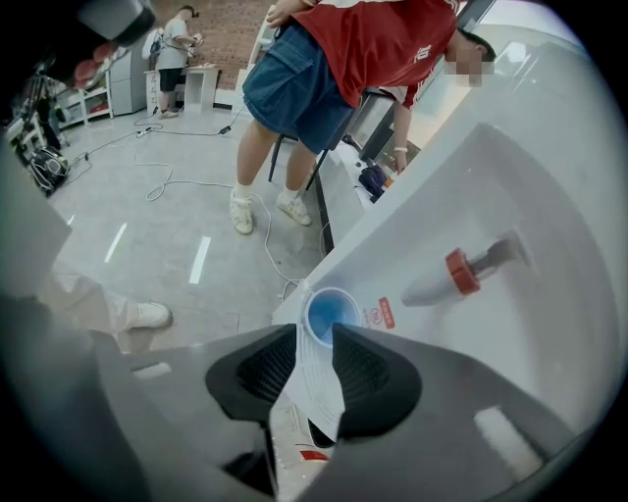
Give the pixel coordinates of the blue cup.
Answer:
[333,313]

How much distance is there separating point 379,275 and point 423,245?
0.192 feet

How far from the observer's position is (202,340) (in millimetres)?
457

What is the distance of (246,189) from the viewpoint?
70.0 cm

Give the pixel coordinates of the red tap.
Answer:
(460, 272)

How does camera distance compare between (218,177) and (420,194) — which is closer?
(420,194)

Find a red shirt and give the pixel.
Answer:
[373,40]

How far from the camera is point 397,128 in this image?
0.61 metres

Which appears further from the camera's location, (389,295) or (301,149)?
(301,149)

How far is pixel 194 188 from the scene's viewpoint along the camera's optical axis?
79.6cm

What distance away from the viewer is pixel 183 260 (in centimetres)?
57.5

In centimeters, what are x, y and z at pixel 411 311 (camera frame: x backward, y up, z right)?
(-11.5, -5.3, 8.9)

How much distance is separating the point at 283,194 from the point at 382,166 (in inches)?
34.04

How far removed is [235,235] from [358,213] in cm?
65.8

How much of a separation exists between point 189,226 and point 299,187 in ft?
2.23

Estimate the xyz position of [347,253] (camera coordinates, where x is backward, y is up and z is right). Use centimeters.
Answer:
(-17.3, -0.1, 4.1)

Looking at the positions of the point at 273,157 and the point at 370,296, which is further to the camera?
the point at 273,157

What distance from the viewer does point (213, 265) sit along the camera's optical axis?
0.63 metres

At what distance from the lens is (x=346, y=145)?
126.1cm

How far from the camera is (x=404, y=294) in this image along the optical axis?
12.3 cm
